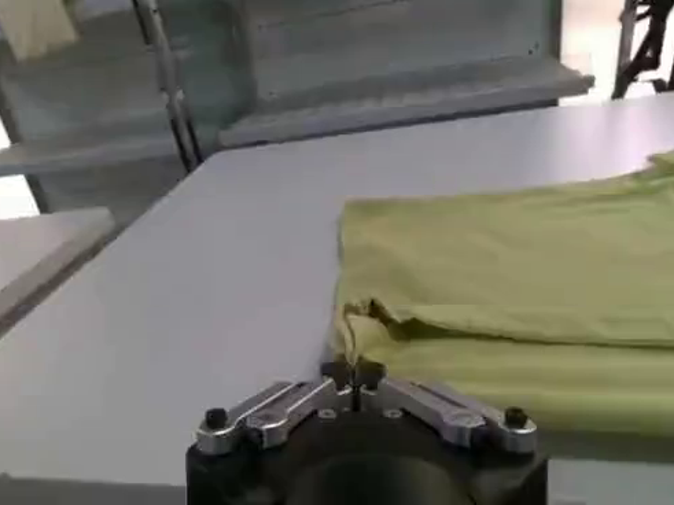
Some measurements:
So how far away from us is the spot at pixel 291,220 in this picture?
1: 46.2 centimeters 2: 98.9 centimeters 3: 452.8 centimeters 4: 211.6 centimeters
Answer: 1
the spot at pixel 477,378 vs the spot at pixel 81,251, which is further away
1: the spot at pixel 81,251 2: the spot at pixel 477,378
Answer: 1
What depth does the camera see the spot at pixel 383,261 at?
1: 35.1 centimeters 2: 18.3 centimeters
Answer: 1
How far away does the spot at pixel 65,272 sit from the point where this was shot?
1: 50.4 centimeters 2: 25.2 centimeters 3: 100.7 centimeters 4: 12.6 centimeters
Answer: 1
I want to know how far the spot at pixel 365,350 is from the camera.
1: 40.6 centimeters 2: 24.8 centimeters 3: 108.7 centimeters 4: 66.4 centimeters
Answer: 2
Depth of the spot at pixel 187,266 from the viewer?
1: 184.1 centimeters 2: 41.2 centimeters 3: 87.1 centimeters 4: 389.3 centimeters
Answer: 2
Say how far the spot at pixel 383,261 is from the spot at pixel 365,350.
1: 24.3 centimeters 2: 11.5 centimeters 3: 5.4 centimeters
Answer: 2
